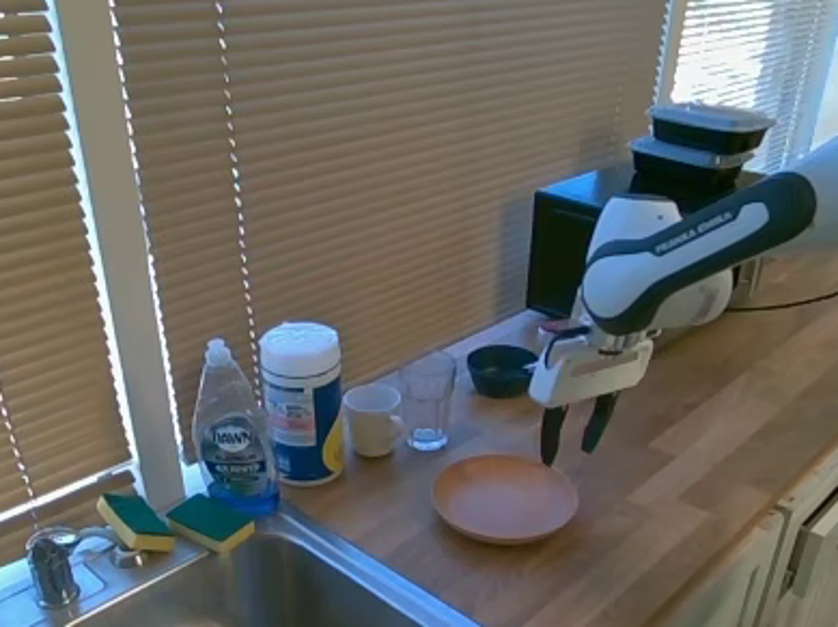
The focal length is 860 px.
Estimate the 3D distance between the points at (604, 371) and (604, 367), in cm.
0.6
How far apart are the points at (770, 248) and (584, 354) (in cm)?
28.4
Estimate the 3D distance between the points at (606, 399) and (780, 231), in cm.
40.0
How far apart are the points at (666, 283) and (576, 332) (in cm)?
19.0
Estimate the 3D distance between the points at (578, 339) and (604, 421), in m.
0.160
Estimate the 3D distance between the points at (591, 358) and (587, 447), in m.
0.167
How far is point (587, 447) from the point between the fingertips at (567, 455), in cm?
3.9
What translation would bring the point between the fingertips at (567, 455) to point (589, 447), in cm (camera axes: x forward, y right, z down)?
1.8, 3.3, -1.1
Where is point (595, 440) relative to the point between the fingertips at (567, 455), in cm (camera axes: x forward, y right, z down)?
0.8, 3.9, -2.0
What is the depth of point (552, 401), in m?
1.040
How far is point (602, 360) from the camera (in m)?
1.074
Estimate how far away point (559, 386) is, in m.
1.034
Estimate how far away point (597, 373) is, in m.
1.076
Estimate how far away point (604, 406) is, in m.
1.140
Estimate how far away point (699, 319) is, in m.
0.949
